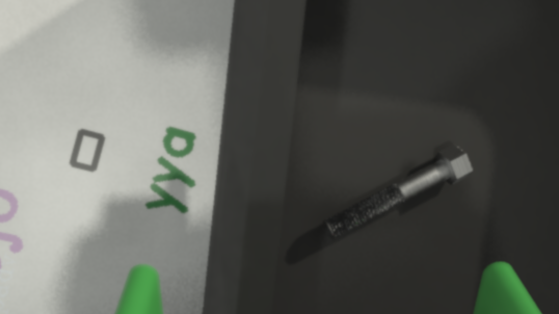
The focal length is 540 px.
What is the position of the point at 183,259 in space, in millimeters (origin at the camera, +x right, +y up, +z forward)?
(-26, -28, 147)

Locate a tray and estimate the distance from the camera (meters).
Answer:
(389, 123), 0.156 meters

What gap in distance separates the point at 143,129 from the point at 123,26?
2.7cm

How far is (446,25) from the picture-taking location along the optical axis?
6.21 inches

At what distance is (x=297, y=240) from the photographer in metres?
0.151

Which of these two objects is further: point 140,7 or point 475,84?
point 475,84

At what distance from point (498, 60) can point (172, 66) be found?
0.097 meters

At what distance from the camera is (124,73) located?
0.139 m

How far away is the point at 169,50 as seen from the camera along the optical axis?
0.465 ft

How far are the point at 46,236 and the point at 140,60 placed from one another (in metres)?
0.051

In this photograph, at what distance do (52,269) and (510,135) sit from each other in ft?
0.451

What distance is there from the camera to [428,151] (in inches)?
6.27

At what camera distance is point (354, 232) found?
15.5 cm

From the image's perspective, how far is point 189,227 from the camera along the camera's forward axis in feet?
0.481

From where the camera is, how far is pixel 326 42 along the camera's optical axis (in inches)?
5.87

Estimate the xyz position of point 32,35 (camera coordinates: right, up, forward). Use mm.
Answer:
(-61, 30, 133)

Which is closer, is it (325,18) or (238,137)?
(238,137)
